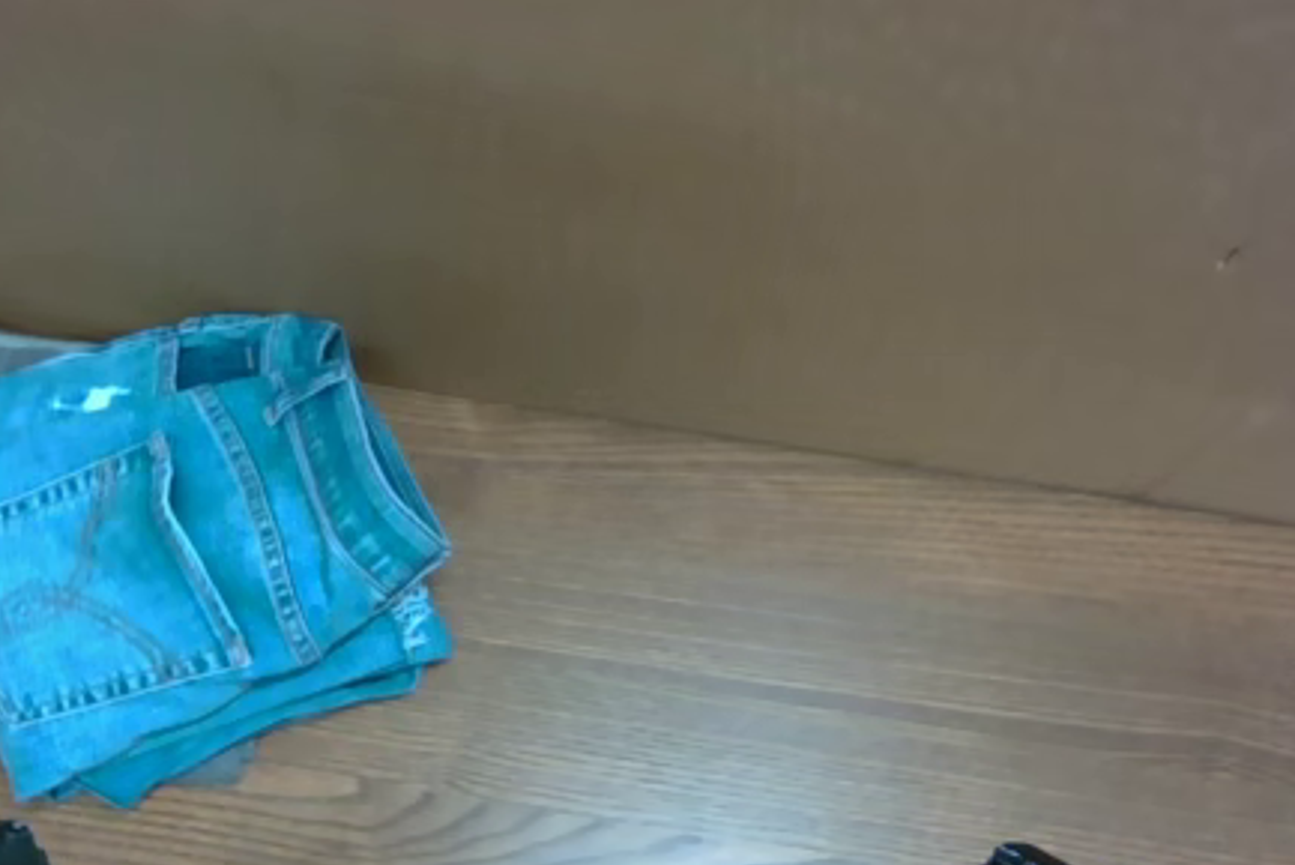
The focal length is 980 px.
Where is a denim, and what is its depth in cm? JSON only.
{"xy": [189, 537], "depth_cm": 48.9}
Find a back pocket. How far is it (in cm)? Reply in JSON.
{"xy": [76, 573], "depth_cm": 49.2}
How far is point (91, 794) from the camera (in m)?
0.523
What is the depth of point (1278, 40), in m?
0.344
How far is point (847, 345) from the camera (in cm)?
53.4
